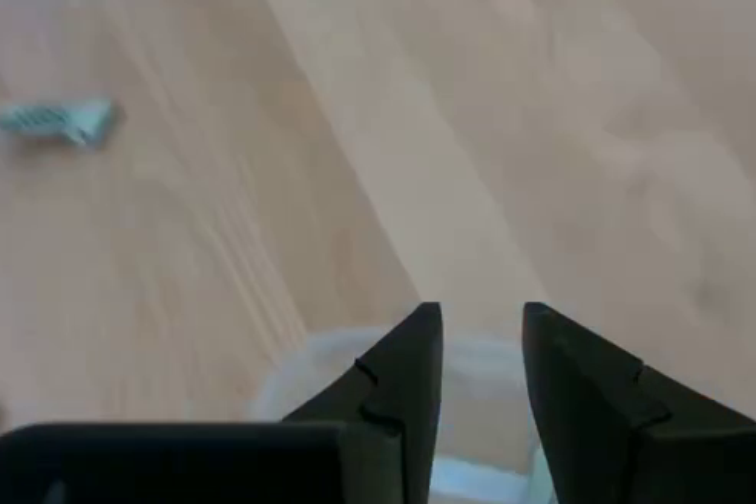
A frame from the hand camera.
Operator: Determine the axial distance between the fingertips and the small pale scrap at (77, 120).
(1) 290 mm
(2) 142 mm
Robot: 2
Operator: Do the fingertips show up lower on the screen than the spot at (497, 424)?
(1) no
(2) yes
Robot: 1
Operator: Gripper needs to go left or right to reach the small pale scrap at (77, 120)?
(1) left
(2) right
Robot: 1
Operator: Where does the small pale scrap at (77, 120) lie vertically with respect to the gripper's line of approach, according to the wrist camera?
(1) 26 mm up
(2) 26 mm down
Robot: 1
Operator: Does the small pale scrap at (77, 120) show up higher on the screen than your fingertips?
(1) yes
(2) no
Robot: 1
